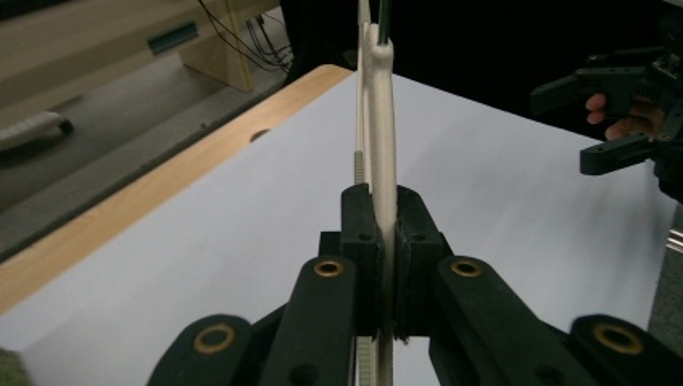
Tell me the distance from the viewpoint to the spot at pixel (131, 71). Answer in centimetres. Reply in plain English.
Along the camera's viewing axis, the spot at pixel (131, 71) is 133.5 centimetres out.

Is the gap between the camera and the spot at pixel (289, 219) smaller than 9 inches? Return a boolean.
false

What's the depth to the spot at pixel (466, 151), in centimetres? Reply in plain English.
Looking through the camera, the spot at pixel (466, 151) is about 48.3 centimetres away.

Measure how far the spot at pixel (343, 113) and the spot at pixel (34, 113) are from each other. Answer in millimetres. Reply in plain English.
The actual distance between the spot at pixel (343, 113) and the spot at pixel (34, 113) is close to 1199 millimetres.

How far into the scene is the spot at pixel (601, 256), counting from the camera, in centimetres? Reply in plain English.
The spot at pixel (601, 256) sits 36.1 centimetres from the camera.

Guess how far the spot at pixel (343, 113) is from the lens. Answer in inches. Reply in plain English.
The spot at pixel (343, 113) sits 22.1 inches from the camera.

